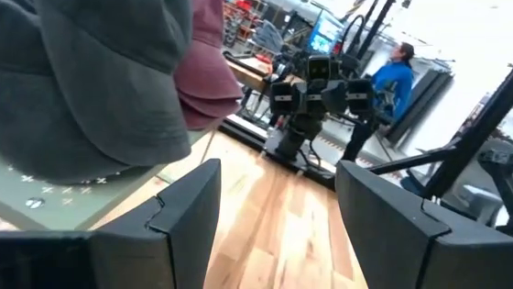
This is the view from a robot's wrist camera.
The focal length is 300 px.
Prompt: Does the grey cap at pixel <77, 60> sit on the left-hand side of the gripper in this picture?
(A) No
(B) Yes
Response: B

